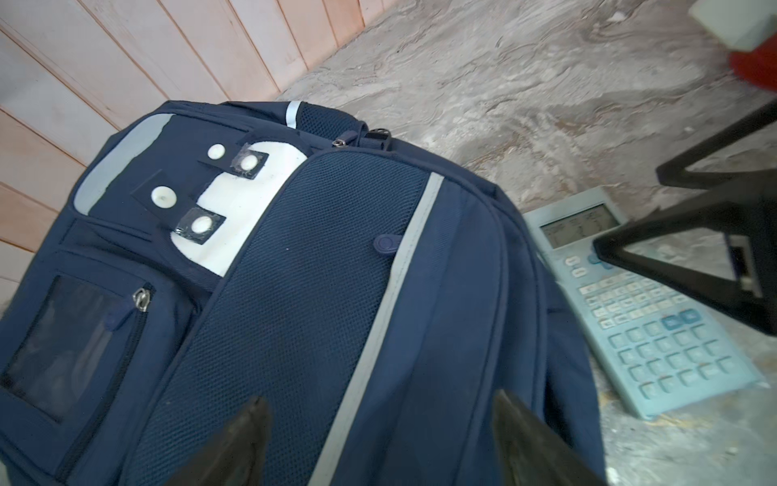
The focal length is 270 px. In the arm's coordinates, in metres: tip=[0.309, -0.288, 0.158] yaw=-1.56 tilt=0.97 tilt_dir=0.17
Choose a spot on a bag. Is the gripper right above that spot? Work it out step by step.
Bag: at (294, 273)
Spot straight below the gripper: (399, 407)
Gap right in the picture ≈ -0.060 m
Gap up in the picture ≈ 0.069 m
Picture right, in the arm's axes = (cos(yaw), sin(yaw)) = (cos(-1.56), sin(-1.56)) = (0.011, -1.000)
Picture up, in the arm's axes = (-sin(yaw), cos(yaw)) = (1.000, 0.011)
Move = gap right × picture right + gap up × picture up = -0.060 × (0.011, -1.000) + 0.069 × (1.000, 0.011) = (0.068, 0.061) m
Target = tip + move = (0.309, -0.288) + (0.068, 0.061) = (0.377, -0.227) m
Length of the move = √(0.068² + 0.061²) = 0.091 m
Lined up (within 0.02 m)? 0.091 ≥ 0.02, so no
